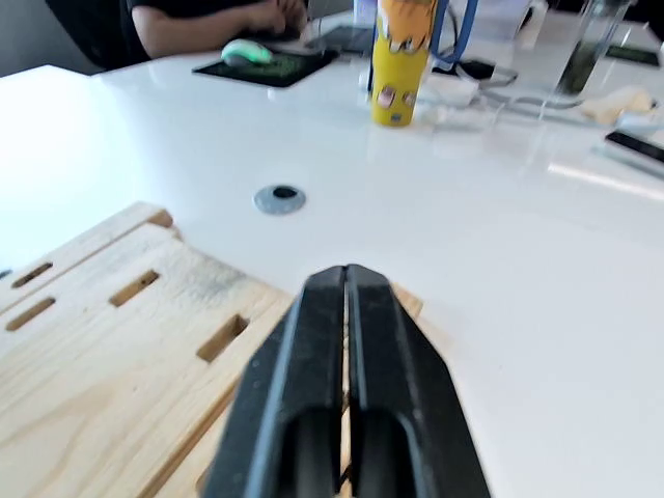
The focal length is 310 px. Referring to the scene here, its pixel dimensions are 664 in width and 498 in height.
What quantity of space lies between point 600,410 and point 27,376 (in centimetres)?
34.8

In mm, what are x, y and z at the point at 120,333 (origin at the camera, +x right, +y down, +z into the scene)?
(-137, 44, 201)

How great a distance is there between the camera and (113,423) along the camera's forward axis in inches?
6.37

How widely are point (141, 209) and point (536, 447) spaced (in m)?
0.363

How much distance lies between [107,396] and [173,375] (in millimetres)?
34

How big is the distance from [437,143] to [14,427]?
530 millimetres

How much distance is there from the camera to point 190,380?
0.589 ft

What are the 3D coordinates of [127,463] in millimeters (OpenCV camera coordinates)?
(-99, 94, 149)

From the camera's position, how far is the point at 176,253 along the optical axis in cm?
25.6

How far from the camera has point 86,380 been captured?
0.585 ft

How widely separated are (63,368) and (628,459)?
33.4 cm

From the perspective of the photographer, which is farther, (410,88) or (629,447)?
(410,88)

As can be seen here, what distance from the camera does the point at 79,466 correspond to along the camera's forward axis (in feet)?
0.484

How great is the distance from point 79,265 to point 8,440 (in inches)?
5.24

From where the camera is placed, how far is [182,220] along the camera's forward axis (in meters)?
0.330

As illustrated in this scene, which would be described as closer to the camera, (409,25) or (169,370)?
(169,370)

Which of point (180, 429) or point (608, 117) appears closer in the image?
point (180, 429)

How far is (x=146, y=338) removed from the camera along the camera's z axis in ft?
0.653

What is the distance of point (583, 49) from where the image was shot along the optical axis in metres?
0.584

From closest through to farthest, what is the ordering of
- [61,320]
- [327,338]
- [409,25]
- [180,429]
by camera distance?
1. [327,338]
2. [180,429]
3. [61,320]
4. [409,25]

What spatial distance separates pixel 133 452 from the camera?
0.499ft

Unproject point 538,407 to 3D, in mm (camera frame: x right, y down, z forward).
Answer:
(129, 91, 201)

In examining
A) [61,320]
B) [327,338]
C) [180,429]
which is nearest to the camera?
[327,338]
